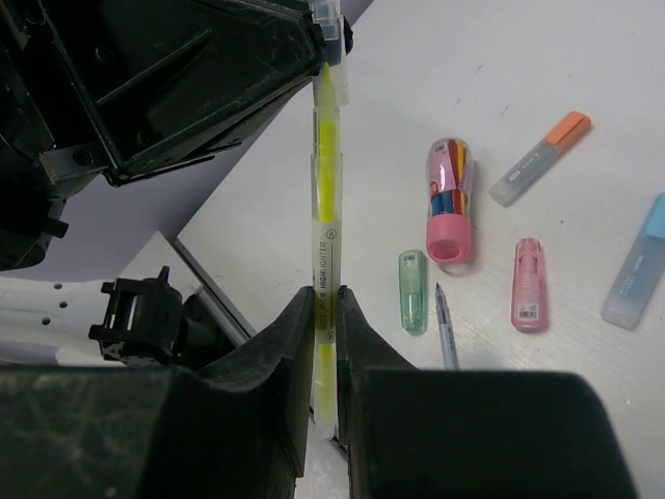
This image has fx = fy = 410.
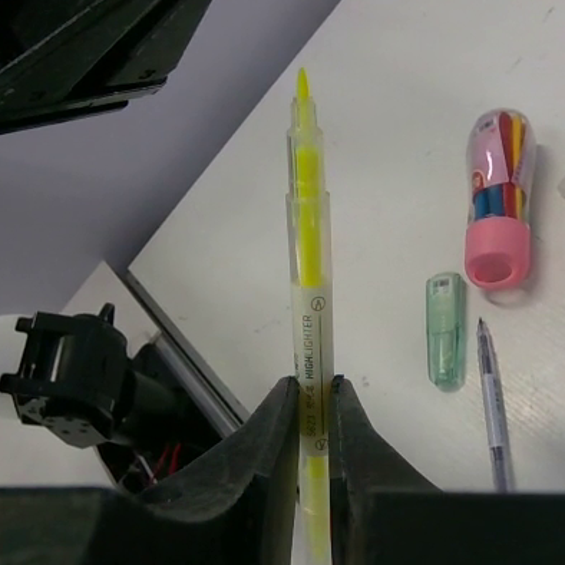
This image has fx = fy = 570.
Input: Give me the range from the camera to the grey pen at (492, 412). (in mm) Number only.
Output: 347
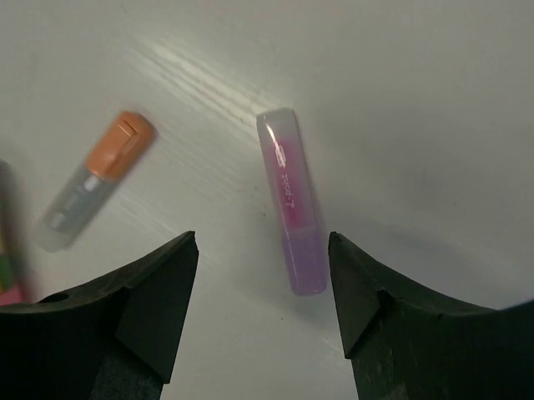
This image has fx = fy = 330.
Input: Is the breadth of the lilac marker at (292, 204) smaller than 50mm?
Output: yes
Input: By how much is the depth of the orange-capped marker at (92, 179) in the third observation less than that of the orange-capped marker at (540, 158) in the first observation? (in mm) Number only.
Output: 173
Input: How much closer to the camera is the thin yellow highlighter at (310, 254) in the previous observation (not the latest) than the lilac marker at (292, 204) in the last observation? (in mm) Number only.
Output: 78
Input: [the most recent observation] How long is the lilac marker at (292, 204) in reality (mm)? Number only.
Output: 122
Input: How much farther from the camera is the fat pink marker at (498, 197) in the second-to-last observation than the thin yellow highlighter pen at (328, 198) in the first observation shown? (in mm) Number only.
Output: 250
